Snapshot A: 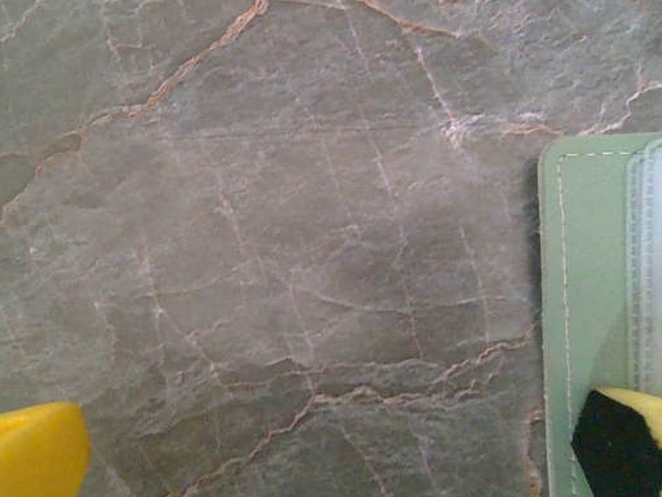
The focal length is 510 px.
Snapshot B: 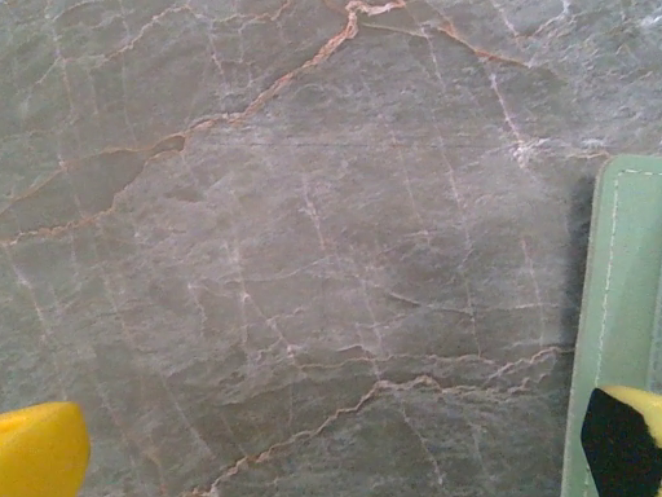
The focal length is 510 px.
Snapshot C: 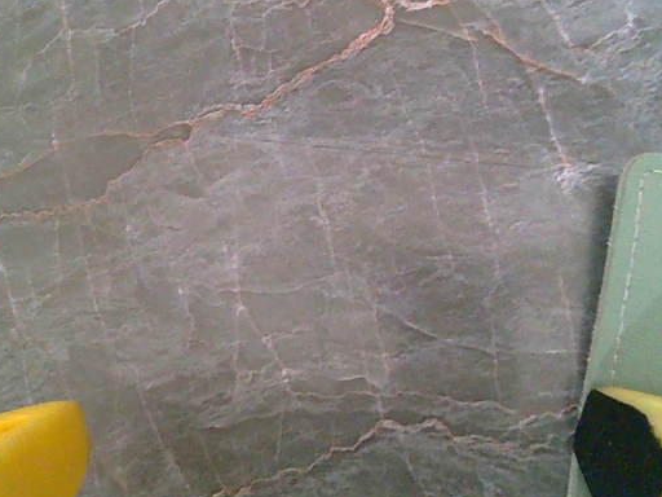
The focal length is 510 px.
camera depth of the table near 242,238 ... 114 mm
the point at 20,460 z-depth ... 76 mm
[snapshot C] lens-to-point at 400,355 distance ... 104 mm
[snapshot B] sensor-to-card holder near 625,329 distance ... 107 mm
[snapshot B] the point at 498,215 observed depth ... 114 mm
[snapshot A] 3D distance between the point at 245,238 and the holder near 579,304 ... 68 mm
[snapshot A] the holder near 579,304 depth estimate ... 98 mm
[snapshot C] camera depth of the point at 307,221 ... 111 mm
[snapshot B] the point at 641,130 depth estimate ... 109 mm
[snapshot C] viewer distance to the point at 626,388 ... 94 mm
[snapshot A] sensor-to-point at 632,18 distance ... 99 mm
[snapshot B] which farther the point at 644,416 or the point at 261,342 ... The point at 261,342
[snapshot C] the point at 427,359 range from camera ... 103 mm
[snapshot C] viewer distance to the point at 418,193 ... 107 mm
